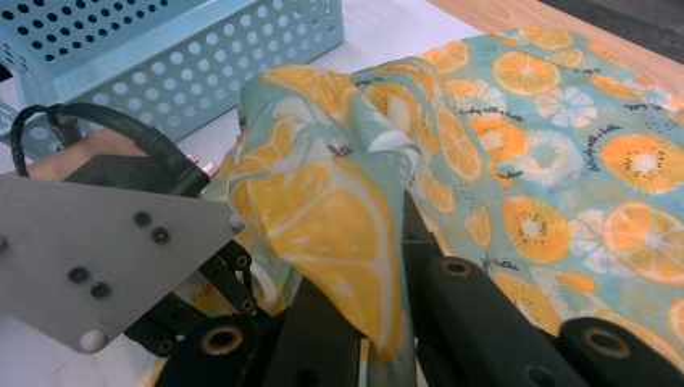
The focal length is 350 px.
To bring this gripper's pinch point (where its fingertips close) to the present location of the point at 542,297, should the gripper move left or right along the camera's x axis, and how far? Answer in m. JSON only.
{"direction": "right", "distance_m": 0.104}

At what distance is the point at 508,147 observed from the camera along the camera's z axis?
0.248 metres

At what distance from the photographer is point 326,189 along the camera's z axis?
77 millimetres

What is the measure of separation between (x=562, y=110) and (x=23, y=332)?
1.343 ft

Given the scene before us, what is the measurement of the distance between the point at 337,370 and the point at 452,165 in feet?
0.618

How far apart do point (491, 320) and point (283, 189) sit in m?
0.050

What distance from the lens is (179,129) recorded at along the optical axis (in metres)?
0.299

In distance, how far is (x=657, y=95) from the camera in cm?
27.3

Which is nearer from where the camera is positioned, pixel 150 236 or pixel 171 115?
pixel 150 236

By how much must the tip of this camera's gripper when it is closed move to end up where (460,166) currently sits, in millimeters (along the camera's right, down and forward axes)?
(68, -23, 112)

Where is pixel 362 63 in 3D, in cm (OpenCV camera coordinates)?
(1.9, -12.0, 32.5)

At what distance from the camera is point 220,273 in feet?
0.550

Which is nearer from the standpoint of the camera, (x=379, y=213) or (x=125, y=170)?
(x=379, y=213)

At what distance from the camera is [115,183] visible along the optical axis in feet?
0.428

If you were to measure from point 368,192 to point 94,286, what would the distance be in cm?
9.5

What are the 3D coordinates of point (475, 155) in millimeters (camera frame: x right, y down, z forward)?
(90, -25, 235)

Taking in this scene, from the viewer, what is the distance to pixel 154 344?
157 mm

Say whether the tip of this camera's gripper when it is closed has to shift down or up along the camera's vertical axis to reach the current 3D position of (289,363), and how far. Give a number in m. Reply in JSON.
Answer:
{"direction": "down", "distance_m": 0.019}

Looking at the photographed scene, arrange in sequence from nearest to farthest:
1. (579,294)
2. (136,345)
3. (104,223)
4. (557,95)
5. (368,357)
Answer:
(368,357) < (104,223) < (579,294) < (136,345) < (557,95)

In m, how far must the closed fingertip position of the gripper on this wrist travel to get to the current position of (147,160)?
0.094

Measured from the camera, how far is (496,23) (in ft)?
1.171

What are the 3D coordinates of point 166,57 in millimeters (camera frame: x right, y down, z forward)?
(-125, -97, 250)

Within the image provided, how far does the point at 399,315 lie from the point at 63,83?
46.1 cm

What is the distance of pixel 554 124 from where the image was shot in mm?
251

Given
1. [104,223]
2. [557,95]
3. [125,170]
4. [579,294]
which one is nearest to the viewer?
[104,223]

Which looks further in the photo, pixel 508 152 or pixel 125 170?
pixel 508 152
